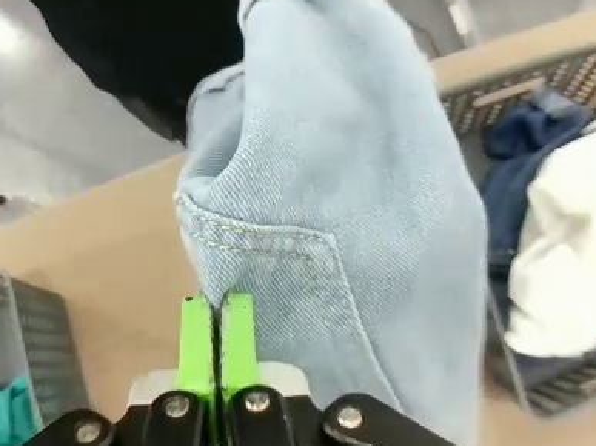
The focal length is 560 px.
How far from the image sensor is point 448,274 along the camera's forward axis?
6.57 inches

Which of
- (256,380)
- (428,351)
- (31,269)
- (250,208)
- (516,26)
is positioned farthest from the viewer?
(516,26)

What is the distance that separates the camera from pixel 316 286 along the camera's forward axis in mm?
157

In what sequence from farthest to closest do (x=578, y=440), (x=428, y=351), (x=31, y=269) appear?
(x=31, y=269) > (x=578, y=440) > (x=428, y=351)

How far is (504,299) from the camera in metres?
0.51

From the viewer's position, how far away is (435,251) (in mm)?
162

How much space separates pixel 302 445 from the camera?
0.10 metres

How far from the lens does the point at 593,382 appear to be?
46.4 cm

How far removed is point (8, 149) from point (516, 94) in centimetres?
158.4

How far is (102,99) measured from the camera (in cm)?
162.6

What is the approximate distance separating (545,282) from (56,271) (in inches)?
20.22

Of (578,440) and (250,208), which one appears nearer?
(250,208)

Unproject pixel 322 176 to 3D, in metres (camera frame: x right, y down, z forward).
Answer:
(0.007, -0.012, 0.149)

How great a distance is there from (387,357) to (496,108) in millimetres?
445

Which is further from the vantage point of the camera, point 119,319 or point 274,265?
point 119,319

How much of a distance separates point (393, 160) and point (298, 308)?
50 millimetres

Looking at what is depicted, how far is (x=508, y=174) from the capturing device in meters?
0.53

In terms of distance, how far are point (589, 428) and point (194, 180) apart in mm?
562

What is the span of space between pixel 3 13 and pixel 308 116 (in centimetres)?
207.3

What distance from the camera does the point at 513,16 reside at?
1.49 metres

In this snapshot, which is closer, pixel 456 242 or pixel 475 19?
pixel 456 242

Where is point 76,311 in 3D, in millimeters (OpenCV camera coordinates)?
(-249, 103, 597)

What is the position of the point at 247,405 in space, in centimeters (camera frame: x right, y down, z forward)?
(-0.9, 3.6, 10.5)
